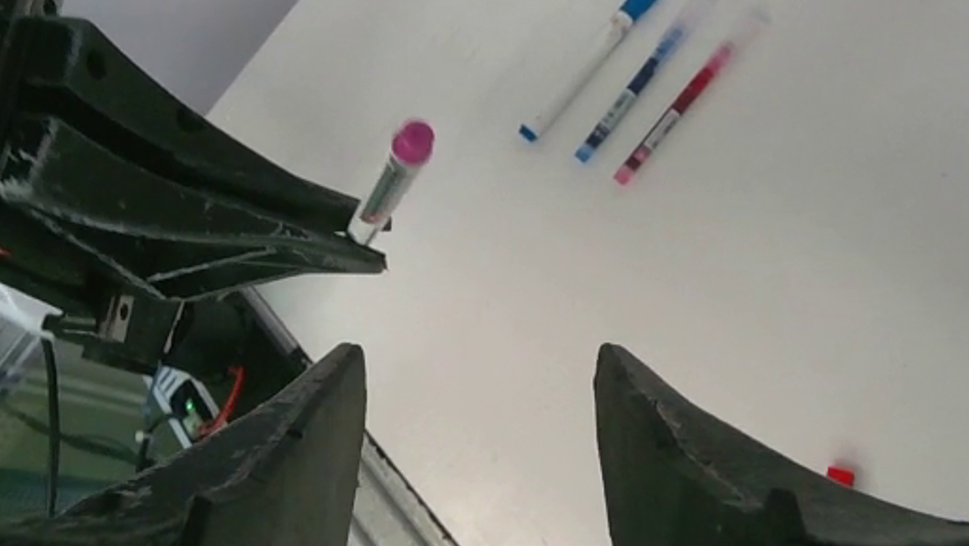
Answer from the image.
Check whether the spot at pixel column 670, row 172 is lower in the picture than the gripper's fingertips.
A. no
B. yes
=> A
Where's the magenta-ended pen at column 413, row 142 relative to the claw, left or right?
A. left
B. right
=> A
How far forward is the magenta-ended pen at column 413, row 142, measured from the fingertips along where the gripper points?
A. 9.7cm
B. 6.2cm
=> B
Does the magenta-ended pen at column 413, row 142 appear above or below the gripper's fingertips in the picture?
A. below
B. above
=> B
